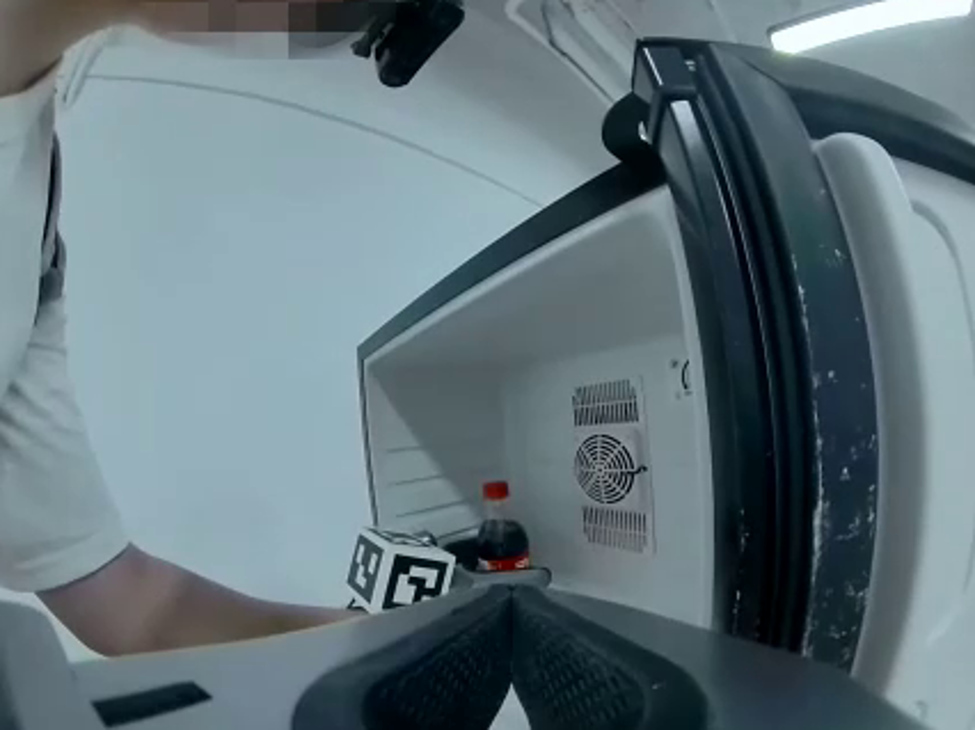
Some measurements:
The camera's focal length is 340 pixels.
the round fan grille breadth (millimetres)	82
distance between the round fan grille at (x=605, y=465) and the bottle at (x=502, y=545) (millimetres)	150
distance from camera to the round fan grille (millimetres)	396
